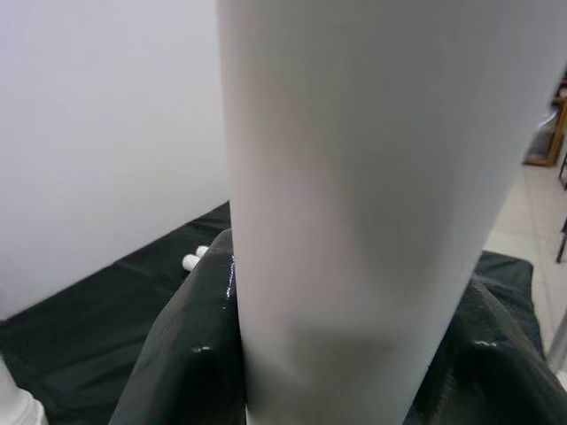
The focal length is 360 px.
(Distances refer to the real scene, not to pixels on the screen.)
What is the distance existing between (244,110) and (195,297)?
34 mm

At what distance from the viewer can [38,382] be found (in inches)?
14.82

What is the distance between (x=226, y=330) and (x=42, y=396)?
0.42 m

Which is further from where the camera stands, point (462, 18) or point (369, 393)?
point (369, 393)

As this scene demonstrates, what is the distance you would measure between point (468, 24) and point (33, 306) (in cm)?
59.5

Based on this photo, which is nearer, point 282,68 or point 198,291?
point 282,68

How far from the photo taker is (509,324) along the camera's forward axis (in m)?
0.06

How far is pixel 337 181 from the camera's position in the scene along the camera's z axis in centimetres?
4.8

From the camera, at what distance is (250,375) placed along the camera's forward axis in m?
0.06

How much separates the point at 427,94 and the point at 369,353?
0.04 metres

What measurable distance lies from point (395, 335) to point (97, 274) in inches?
23.31

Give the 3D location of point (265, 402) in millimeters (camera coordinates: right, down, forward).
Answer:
(-4, 34, 64)

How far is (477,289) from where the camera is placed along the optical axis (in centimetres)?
6.7

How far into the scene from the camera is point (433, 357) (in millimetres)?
61

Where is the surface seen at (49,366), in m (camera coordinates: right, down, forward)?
(-0.263, 0.170, 0.394)

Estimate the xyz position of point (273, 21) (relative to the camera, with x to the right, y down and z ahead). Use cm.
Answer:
(-0.2, -2.2, 4.1)

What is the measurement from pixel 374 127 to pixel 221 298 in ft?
0.13

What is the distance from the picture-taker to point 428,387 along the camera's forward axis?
0.06 meters

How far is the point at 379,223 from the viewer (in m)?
0.05

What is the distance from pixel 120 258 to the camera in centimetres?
59.1
